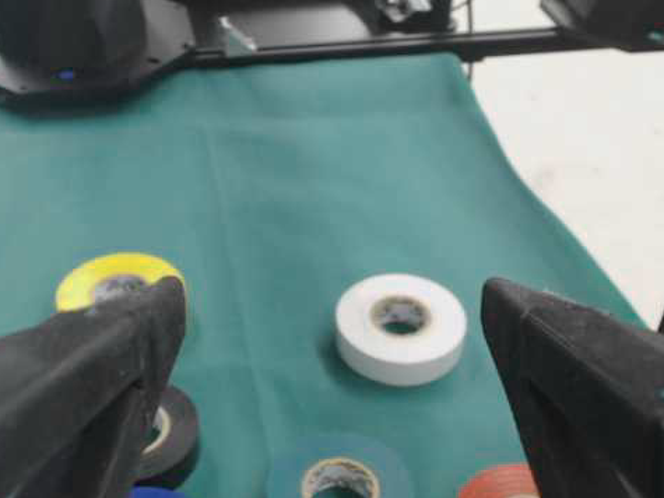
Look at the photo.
[request] How far into the scene is the spot at pixel column 84, row 476, counting from the camera? In cm, please. Answer in JSON.
[reply] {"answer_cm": 13.0}
[request] what depth is the spot at pixel column 566, row 122 at
In cm, please. Answer in JSON.
[reply] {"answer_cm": 228.4}
[request] Distance of the spot at pixel column 340, row 389 from the lens? In cm, please. Answer in JSON.
[reply] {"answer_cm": 49.6}
[request] How far from the spot at pixel column 432, row 234 is the spot at pixel column 340, row 389? In cm, please. Answer in JSON.
[reply] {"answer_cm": 16.0}
[request] From where the camera sits, does the spot at pixel column 432, row 234 lie nearer than the spot at pixel column 41, row 119? Answer in JSON.
[reply] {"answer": true}
